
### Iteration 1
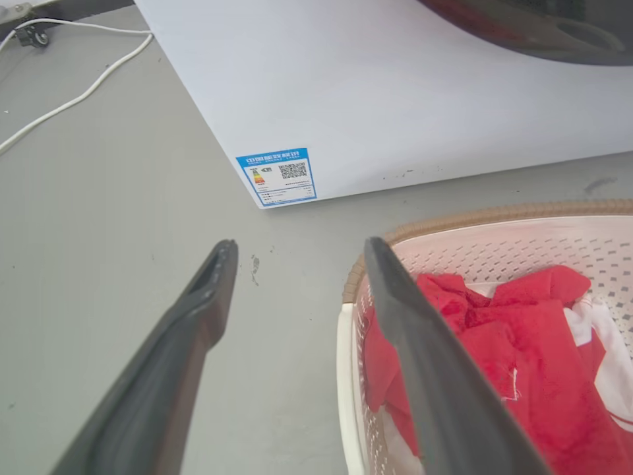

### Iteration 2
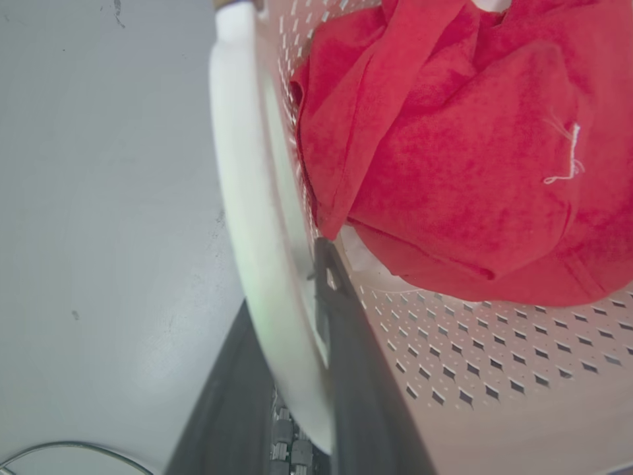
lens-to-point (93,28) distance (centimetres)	22.6
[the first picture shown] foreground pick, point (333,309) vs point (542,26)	point (542,26)
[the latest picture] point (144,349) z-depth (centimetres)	29.5
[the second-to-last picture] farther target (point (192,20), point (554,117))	point (554,117)
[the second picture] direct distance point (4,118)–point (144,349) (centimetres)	22.4
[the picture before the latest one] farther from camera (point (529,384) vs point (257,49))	point (529,384)
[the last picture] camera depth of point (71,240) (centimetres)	26.5
